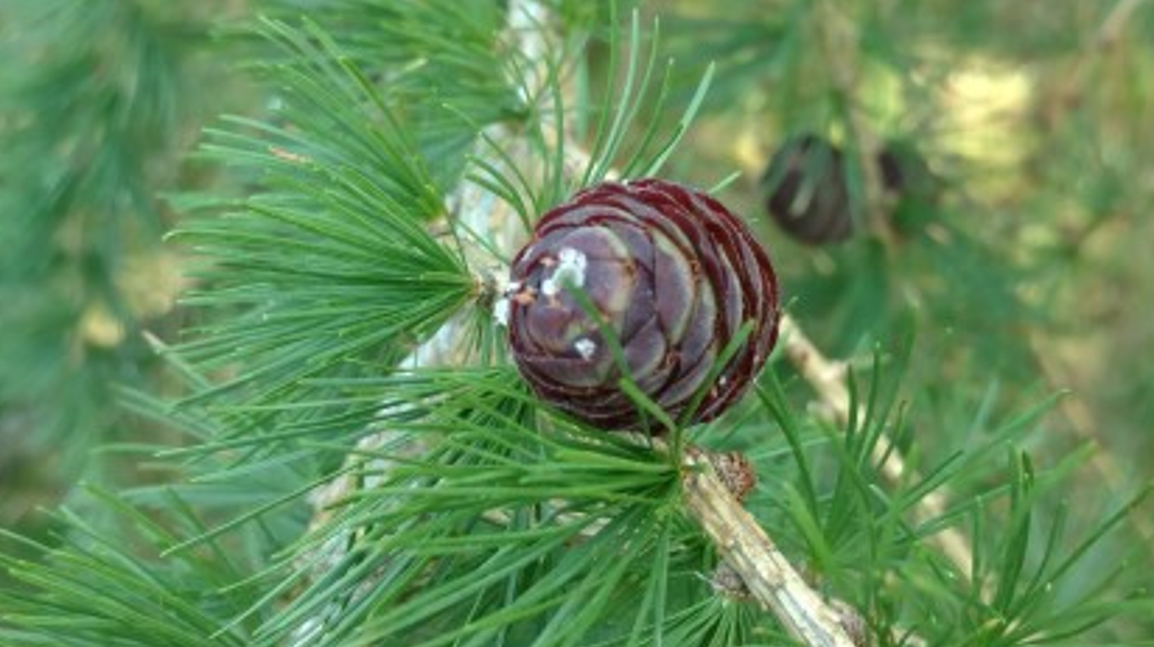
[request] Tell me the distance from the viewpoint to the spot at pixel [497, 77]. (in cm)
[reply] 33 cm
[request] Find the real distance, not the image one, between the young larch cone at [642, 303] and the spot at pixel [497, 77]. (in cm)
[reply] 8 cm
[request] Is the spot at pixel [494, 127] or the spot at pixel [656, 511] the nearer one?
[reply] the spot at pixel [656, 511]
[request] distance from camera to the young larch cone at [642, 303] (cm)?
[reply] 26 cm
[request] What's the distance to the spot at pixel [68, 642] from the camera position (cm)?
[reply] 29 cm
